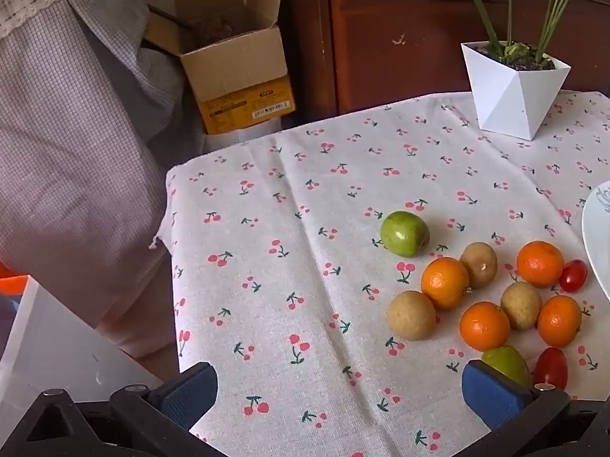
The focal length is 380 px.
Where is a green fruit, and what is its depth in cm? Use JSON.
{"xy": [403, 233], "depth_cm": 23.8}
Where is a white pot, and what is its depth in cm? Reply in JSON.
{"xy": [512, 101], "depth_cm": 30.5}
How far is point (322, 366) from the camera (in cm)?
20.8
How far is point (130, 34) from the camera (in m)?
0.301
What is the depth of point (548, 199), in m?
0.281
